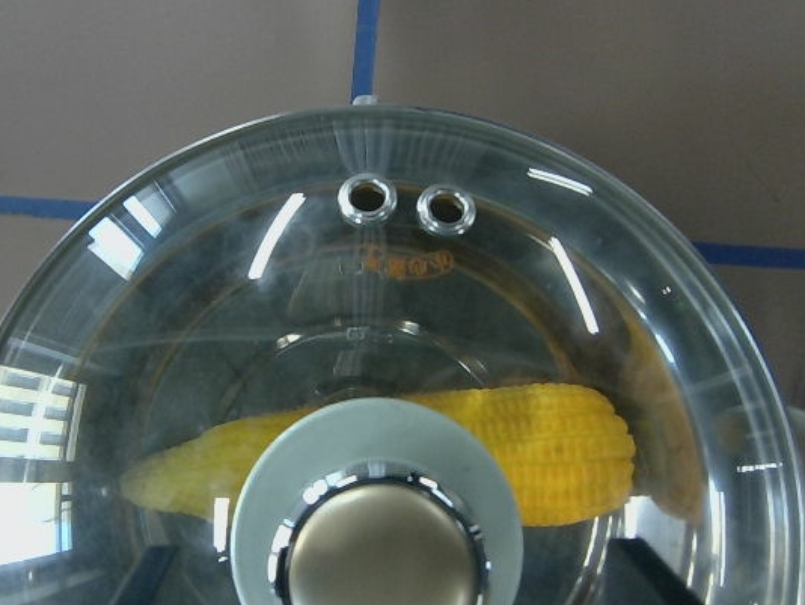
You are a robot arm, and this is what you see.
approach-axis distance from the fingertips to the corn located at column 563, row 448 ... 76 mm.
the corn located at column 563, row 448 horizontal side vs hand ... Right.
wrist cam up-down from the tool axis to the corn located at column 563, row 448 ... 1 mm up.
